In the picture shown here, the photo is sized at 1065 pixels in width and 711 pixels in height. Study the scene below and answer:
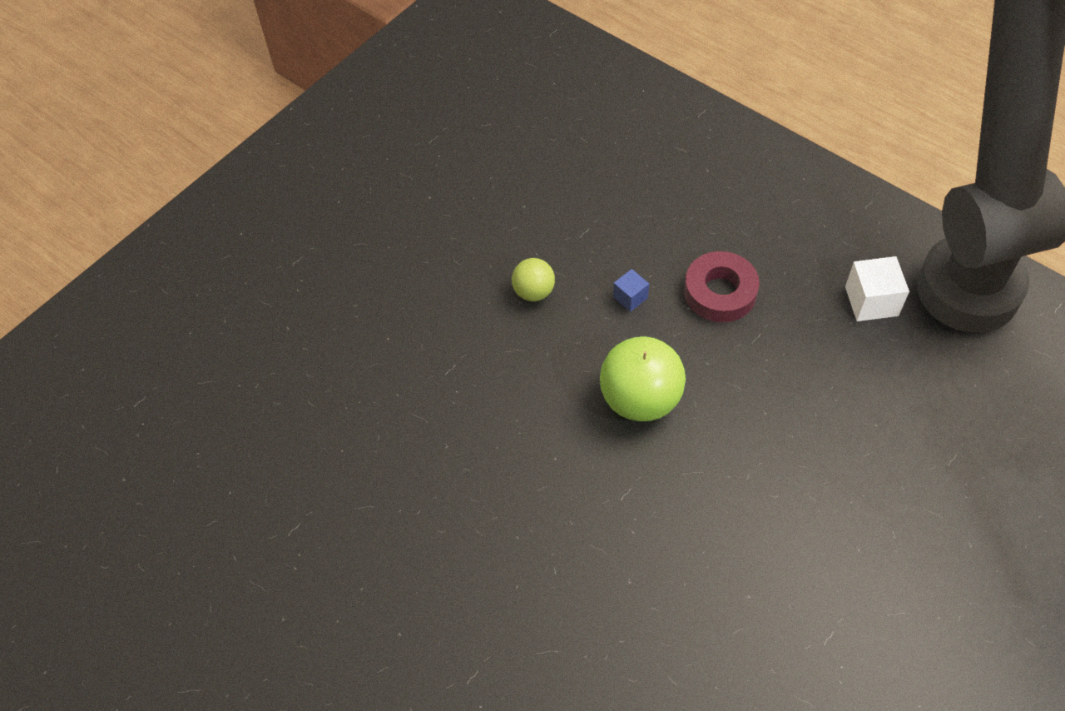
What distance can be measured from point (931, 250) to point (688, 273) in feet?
0.729

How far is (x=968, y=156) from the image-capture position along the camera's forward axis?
2286 mm

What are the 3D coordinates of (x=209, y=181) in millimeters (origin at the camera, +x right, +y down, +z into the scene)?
(-328, -177, 1160)

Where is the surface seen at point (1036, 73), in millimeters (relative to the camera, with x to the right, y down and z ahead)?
(380, -213, 862)

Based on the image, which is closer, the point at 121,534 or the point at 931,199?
the point at 121,534

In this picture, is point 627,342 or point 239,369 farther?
point 239,369

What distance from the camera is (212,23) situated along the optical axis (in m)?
2.557

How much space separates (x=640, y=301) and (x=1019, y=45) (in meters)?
0.382

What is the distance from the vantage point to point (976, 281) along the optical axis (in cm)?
100.3

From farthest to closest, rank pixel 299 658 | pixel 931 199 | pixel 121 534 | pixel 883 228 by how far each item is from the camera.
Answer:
pixel 931 199
pixel 883 228
pixel 121 534
pixel 299 658

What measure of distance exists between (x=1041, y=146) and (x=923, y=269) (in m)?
0.171

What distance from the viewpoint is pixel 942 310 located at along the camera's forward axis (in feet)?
3.372

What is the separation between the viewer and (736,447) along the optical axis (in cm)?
98.3

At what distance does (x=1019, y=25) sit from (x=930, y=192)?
1.458 m

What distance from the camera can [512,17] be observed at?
1.273 metres

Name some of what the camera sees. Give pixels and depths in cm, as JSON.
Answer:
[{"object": "ball", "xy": [532, 280], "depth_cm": 103.9}]

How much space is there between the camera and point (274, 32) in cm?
234.1

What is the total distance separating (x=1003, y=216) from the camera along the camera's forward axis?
92.9 centimetres
